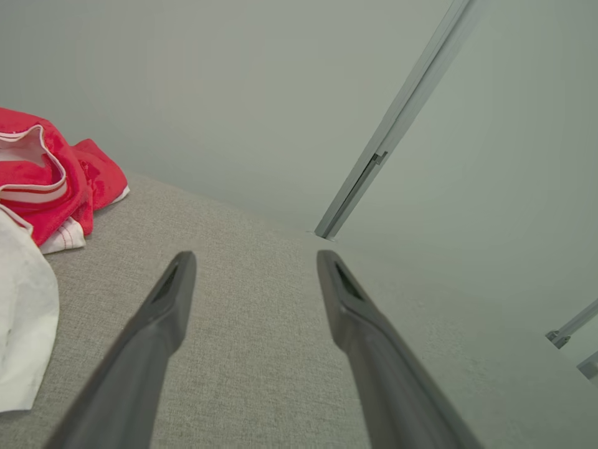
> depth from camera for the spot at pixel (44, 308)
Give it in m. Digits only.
0.168
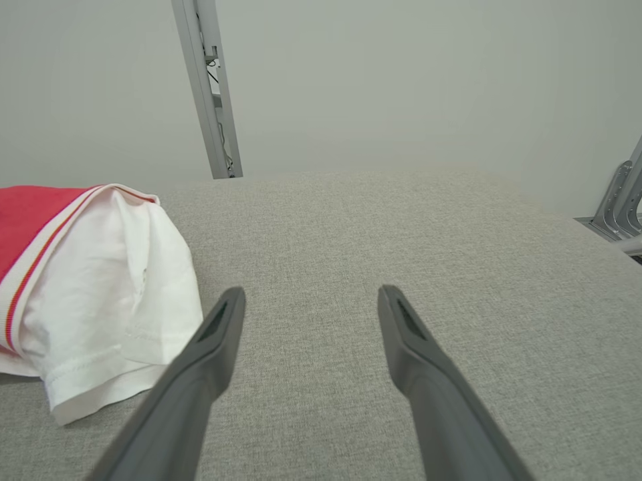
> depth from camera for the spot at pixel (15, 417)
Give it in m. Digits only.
0.157
